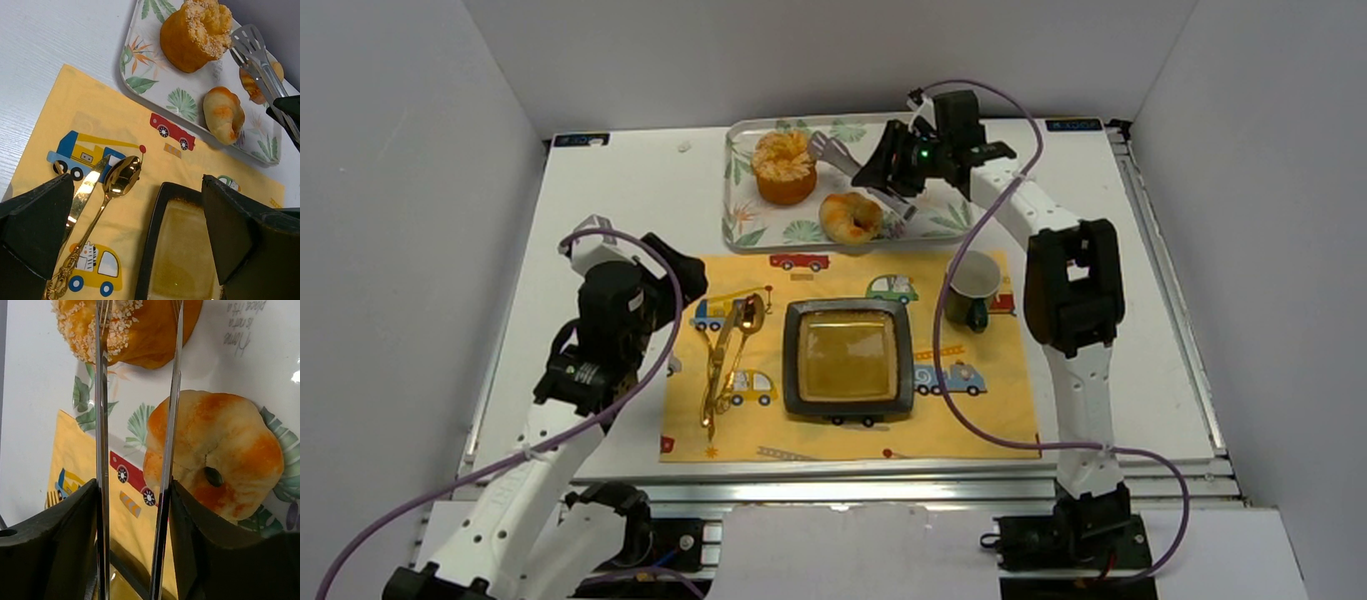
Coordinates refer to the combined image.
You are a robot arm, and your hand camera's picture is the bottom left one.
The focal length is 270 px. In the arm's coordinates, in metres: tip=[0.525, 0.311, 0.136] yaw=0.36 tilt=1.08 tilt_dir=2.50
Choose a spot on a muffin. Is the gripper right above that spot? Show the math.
Muffin: pixel (132, 322)
Where the gripper would land: (227, 471)
Error right in the picture ≈ -0.041 m
Error up in the picture ≈ 0.113 m
Picture right, in the arm's axes = (cos(yaw), sin(yaw)) = (cos(0.36), sin(0.36)) = (0.936, 0.352)
Picture up, in the arm's axes = (-sin(yaw), cos(yaw)) = (-0.352, 0.936)
Move = error right × picture right + error up × picture up = -0.041 × (0.936, 0.352) + 0.113 × (-0.352, 0.936) = (-0.078, 0.091) m
Target = tip + move = (0.525, 0.311) + (-0.078, 0.091) = (0.447, 0.402) m
Distance to move = √((-0.078)² + 0.091²) = 0.120 m
Lined up (within 0.02 m)? 0.120 ≥ 0.02, so no
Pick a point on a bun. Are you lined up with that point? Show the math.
Bun: pixel (220, 451)
Where the gripper would land: (227, 471)
Error right in the picture ≈ 0.015 m, after correcting for the viewing angle (in raw pixels, the point is left of the landing spot)
Error up in the picture ≈ 0.018 m
Picture right, in the arm's axes = (cos(yaw), sin(yaw)) = (cos(0.36), sin(0.36)) = (0.936, 0.352)
Picture up, in the arm's axes = (-sin(yaw), cos(yaw)) = (-0.352, 0.936)
Move = error right × picture right + error up × picture up = 0.015 × (0.936, 0.352) + 0.018 × (-0.352, 0.936) = (0.008, 0.022) m
Target = tip + move = (0.525, 0.311) + (0.008, 0.022) = (0.533, 0.333) m
Distance to move = √(0.008² + 0.022²) = 0.023 m
Lined up (within 0.02 m)? 0.023 ≥ 0.02, so no
